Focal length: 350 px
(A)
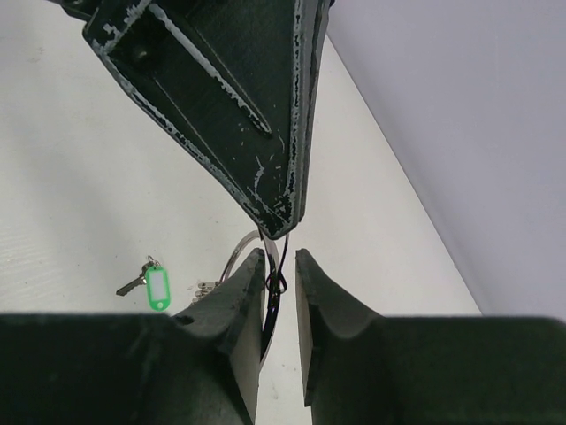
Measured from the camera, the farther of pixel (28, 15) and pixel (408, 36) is pixel (408, 36).
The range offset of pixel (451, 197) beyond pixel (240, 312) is 23.6 inches.
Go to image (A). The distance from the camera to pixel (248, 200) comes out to 4.5 inches.
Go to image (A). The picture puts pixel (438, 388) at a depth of 1.2 inches.
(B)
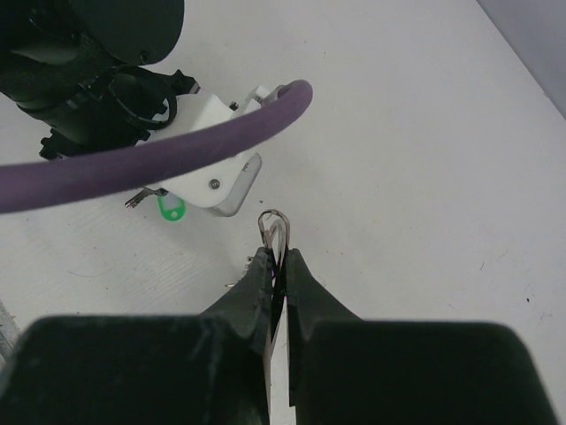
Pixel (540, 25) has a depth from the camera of 19.5 inches.
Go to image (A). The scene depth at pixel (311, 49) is 4.2 inches.
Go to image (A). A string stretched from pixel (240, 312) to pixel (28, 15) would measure 20.7 inches.
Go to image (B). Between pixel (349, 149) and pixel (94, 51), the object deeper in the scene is pixel (349, 149).
